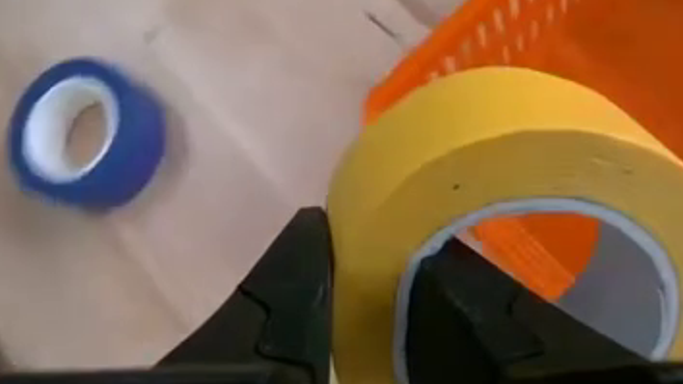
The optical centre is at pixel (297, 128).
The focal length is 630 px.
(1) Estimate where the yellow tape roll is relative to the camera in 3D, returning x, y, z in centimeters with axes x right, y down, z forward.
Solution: 2.5, 0.2, 8.0
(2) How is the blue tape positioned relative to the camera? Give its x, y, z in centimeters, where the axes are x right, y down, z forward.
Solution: -9.6, -1.8, 26.1
